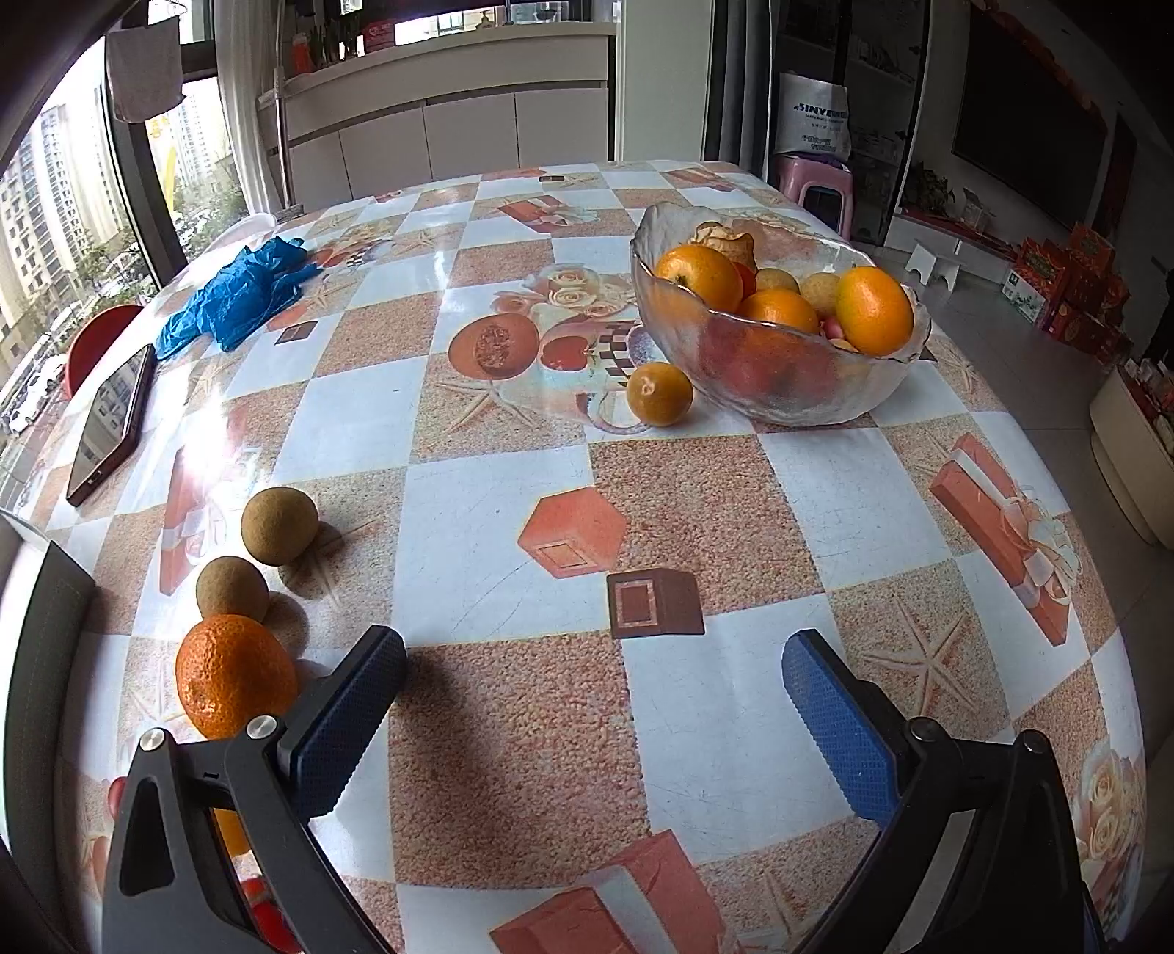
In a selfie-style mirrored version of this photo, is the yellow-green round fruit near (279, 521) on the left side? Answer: no
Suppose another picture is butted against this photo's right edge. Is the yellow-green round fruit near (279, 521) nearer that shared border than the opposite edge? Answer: no
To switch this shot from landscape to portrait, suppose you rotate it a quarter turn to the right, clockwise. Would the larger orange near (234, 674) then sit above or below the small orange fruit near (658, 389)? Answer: above
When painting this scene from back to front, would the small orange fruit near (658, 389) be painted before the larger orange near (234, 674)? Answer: yes
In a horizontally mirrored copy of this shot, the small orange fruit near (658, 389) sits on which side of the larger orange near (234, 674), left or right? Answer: left
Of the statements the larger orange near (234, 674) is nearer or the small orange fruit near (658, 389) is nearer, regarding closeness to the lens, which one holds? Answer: the larger orange is nearer
